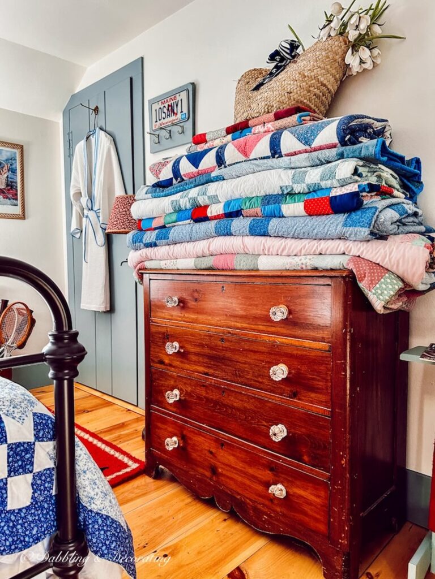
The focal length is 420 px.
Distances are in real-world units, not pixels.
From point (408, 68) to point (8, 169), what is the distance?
283 cm

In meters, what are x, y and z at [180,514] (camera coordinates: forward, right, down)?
(1.65, -0.14, 0.88)

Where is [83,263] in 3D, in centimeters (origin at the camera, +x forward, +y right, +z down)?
(315, -100, -20)

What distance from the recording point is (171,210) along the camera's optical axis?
178 cm

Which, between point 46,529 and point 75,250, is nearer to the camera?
point 46,529

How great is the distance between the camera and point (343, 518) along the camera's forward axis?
1.24m

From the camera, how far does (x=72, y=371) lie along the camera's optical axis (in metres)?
0.82

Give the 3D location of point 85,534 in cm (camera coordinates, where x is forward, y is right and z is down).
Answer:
(83, -26, 48)

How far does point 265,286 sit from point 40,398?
2405mm

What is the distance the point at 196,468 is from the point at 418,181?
1368 mm

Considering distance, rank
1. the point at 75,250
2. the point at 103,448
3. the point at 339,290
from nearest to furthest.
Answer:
1. the point at 339,290
2. the point at 103,448
3. the point at 75,250

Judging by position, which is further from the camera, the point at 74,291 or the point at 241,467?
the point at 74,291

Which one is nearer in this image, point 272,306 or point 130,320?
point 272,306

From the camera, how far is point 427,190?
5.00ft

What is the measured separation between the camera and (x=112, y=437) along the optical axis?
240 cm

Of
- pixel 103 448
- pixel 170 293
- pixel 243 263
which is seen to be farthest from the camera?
pixel 103 448

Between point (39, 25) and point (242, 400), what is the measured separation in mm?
2548

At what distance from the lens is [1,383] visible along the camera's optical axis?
0.96 metres

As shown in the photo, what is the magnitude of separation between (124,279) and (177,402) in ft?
4.37

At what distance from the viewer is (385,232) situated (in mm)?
1197

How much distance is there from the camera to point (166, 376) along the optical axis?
183cm

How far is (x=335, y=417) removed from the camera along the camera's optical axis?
125cm

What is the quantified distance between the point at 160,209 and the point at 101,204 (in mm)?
1250
